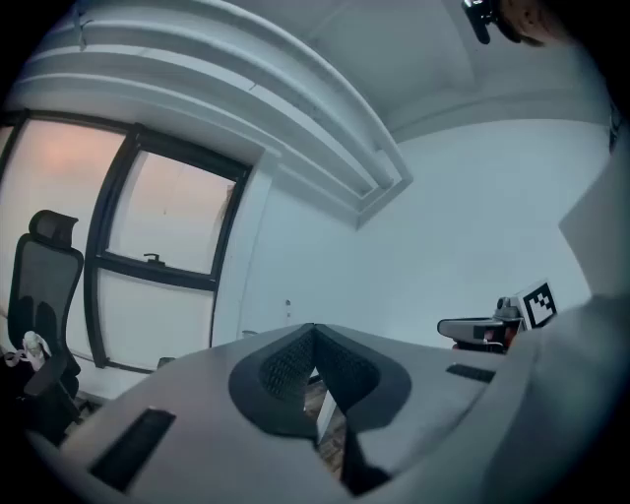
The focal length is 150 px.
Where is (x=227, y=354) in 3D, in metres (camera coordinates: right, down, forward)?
(-0.045, 0.054, 0.062)

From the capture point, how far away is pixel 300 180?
1026 mm

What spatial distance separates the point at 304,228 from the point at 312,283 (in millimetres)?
416

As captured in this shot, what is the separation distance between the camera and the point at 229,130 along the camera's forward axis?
643 mm

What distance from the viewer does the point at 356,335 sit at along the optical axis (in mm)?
88

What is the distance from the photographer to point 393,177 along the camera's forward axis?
1.246 m

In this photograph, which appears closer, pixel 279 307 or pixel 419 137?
pixel 279 307

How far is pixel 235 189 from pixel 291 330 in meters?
1.157

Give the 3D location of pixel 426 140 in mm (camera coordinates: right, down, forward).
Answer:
(1064, -1059, 1014)

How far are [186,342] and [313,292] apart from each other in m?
1.058

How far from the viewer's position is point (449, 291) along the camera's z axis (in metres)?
0.750

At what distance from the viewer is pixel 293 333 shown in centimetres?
9.2

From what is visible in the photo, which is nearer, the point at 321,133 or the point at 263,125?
the point at 263,125

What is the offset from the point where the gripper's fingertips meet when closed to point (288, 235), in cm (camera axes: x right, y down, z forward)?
(-18.0, -16.1, 88.1)

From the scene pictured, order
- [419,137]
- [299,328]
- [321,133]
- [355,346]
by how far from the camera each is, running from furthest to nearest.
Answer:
[419,137] → [321,133] → [299,328] → [355,346]

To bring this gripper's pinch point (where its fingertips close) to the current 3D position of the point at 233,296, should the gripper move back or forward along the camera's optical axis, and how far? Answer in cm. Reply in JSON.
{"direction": "forward", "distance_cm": 63.1}

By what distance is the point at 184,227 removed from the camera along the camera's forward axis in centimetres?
81.6

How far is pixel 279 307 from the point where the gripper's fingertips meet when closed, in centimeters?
94.7

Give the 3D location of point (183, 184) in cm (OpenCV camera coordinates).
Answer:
(-89.3, -46.0, 77.3)

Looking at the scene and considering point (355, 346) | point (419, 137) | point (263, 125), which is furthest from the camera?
point (419, 137)

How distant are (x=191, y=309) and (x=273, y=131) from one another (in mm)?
1379

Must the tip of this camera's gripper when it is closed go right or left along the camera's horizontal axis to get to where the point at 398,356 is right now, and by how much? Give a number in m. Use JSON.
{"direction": "right", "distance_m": 0.034}

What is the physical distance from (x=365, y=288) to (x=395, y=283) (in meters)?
0.268

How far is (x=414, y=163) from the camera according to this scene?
1091 millimetres

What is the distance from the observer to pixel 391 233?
46.12 inches

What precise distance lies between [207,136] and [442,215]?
66.03 inches

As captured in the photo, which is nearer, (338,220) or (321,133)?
(321,133)
